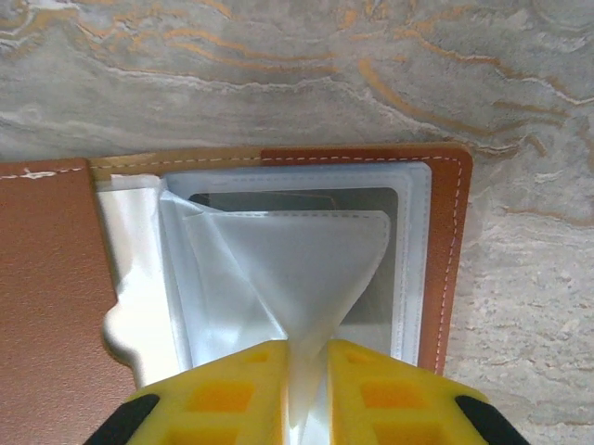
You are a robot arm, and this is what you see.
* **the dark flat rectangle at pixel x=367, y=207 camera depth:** 10 centimetres
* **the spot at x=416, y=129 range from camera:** 10 centimetres
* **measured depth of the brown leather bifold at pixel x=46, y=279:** 11 centimetres
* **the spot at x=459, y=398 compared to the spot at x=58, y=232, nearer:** the spot at x=459, y=398
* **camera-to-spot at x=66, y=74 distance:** 9 centimetres
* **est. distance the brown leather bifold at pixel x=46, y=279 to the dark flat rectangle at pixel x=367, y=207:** 10 centimetres
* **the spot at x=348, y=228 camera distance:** 10 centimetres
